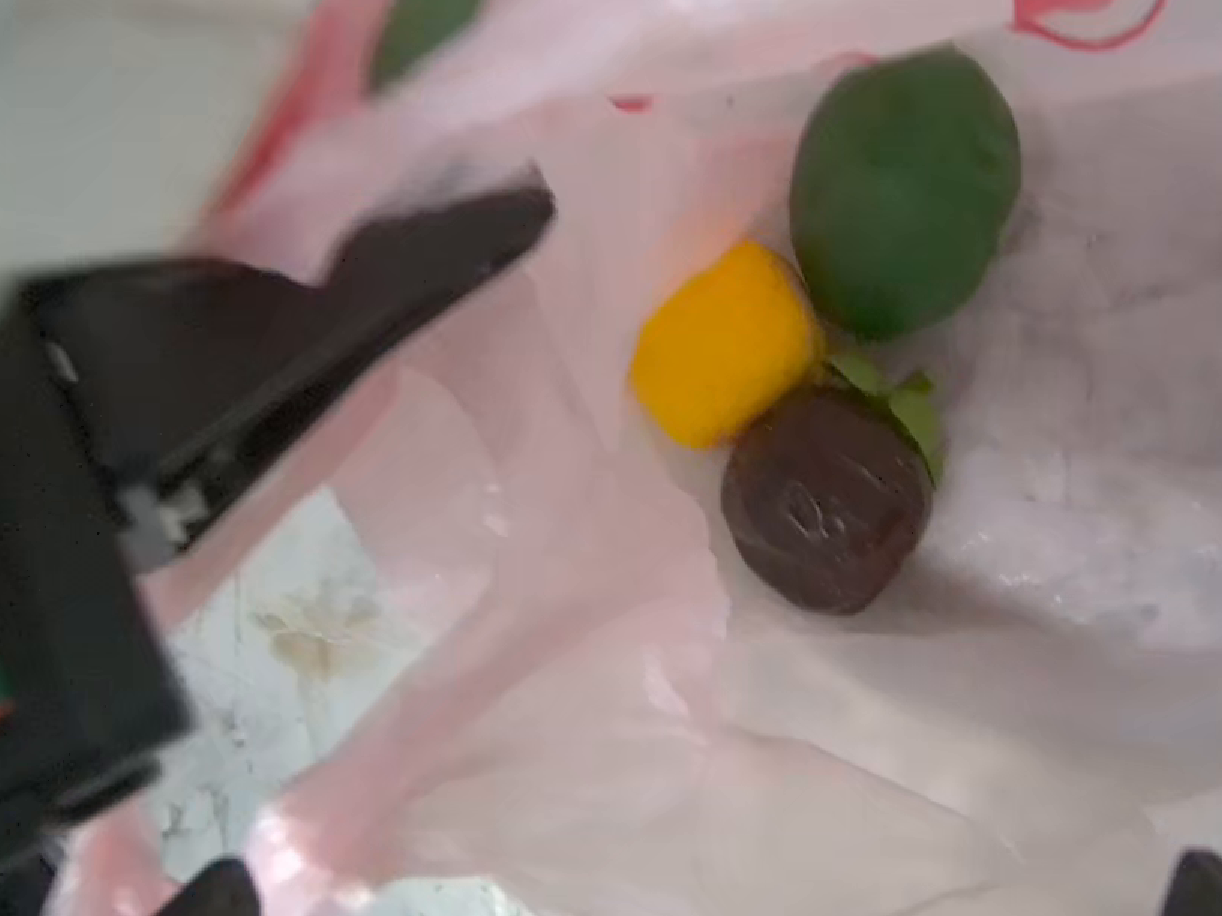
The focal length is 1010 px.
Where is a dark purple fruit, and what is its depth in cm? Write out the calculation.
Position in the image: (831, 489)
Edges: (754, 571), (899, 425)
Size in pixels = √((899 − 754)² + (571 − 425)²) = 206 px
Actual size ≈ 5.6 cm
Distance = focal length × actual size / size in pixels = 1010 × 5.6 / 206 = 27.5 cm
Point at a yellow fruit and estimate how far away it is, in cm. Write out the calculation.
Position in the image: (730, 339)
Edges: (647, 410), (799, 288)
Size in pixels = √((799 − 647)² + (410 − 288)²) = 195 px
Actual size ≈ 5.7 cm
Distance = focal length × actual size / size in pixels = 1010 × 5.7 / 195 = 29.5 cm
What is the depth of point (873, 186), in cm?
29.0
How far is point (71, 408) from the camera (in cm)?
10.8
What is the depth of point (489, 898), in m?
0.32
